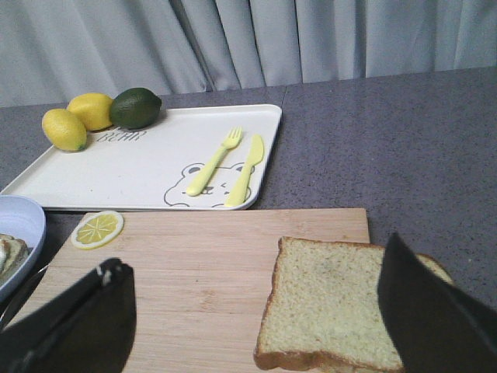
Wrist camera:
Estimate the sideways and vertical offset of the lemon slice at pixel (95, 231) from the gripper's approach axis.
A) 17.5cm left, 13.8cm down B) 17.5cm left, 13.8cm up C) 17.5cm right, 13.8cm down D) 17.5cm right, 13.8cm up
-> A
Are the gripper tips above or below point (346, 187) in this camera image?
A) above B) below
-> B
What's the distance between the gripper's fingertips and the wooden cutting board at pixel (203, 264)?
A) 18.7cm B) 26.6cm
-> B
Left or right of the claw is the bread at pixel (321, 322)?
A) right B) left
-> A
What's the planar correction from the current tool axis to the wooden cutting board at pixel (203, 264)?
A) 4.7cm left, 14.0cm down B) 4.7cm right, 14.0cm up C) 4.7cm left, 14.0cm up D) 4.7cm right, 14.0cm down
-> A
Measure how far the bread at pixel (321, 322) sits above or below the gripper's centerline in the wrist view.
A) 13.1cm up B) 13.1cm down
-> B
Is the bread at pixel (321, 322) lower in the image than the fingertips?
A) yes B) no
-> A
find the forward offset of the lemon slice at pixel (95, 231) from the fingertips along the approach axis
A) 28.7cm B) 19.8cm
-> A
